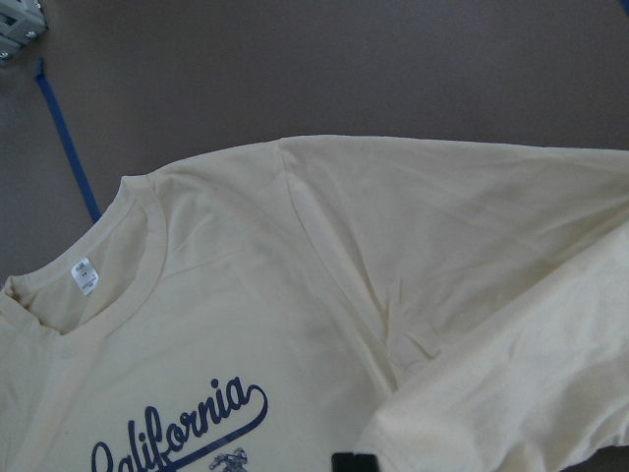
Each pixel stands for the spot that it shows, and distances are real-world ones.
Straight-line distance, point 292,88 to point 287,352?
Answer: Just about 18.8 cm.
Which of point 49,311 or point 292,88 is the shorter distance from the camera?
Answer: The closer one is point 292,88.
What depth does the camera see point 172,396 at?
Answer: Its depth is about 34.6 cm.
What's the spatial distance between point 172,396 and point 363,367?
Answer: Just about 15.1 cm.
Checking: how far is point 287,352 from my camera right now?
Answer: Point 287,352 sits about 32.1 cm away.
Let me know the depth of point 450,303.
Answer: 29.2 cm or so.
